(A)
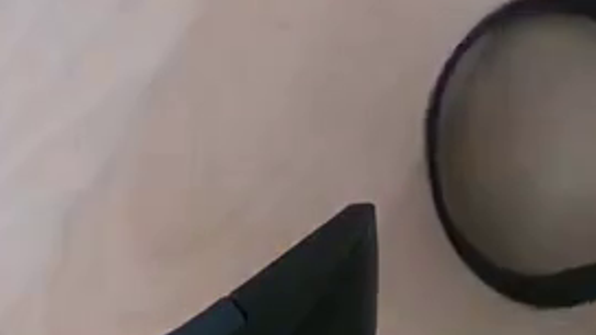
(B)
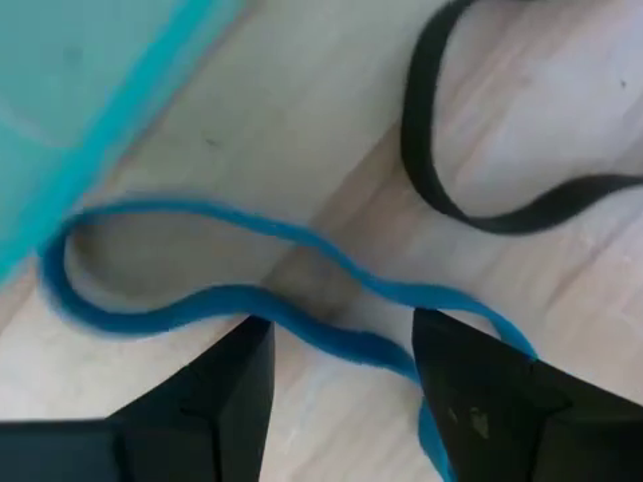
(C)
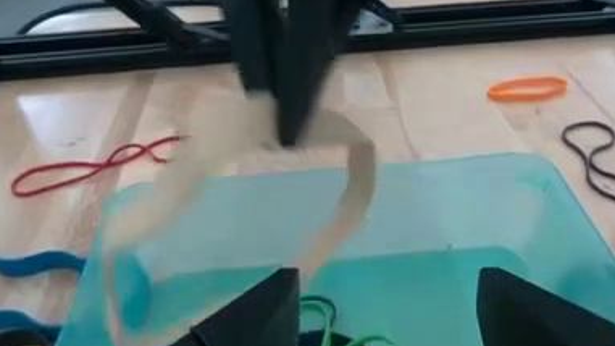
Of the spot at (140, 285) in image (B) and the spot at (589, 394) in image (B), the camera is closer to the spot at (589, 394) in image (B).
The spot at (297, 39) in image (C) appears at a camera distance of 150 mm.
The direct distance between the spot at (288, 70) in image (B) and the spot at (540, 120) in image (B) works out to 67 mm.
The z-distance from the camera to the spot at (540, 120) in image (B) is 115 mm.
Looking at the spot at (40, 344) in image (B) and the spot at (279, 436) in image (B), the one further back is the spot at (279, 436) in image (B).
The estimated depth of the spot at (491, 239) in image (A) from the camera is 121 mm.
